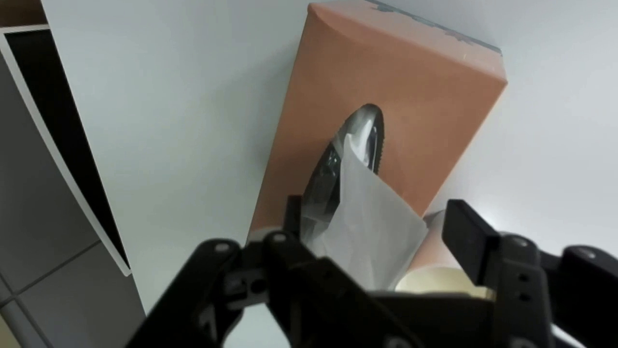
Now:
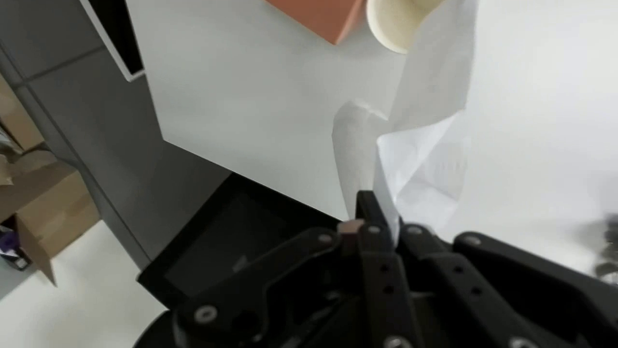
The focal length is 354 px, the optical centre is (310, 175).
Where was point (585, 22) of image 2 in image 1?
out of view
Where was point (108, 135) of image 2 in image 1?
[103, 334]
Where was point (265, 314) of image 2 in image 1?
on the gripper
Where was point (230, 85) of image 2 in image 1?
hidden
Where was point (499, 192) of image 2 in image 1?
out of view
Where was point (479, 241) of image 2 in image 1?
on the gripper
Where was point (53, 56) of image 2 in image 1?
[51, 263]
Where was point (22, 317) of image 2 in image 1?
out of view
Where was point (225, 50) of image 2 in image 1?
hidden
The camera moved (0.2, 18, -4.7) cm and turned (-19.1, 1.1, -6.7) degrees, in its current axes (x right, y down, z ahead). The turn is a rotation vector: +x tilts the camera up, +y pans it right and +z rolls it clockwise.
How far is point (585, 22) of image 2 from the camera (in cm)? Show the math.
Same point in image 1: out of view, so can't triangulate
Depth ≈ 36.9 cm
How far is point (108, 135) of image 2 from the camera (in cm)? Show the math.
Same point in image 1: (103, 334)
Lens distortion: small
Corrected for the turn = (103, 334) rotated by (19.1, -1.1, 6.7) degrees = (100, 185)
Disparity in y = 185 − 135 = 50 px
Pixels from centre = 185 − 175 = 10 px
Depth = (focal length × move down − pixels from centre × move ahead) / disparity = (354 × 18 − 10 × (-4.7)) / 50 = (6372 − (-47)) / 50 = 6419 / 50 = 128.4 cm
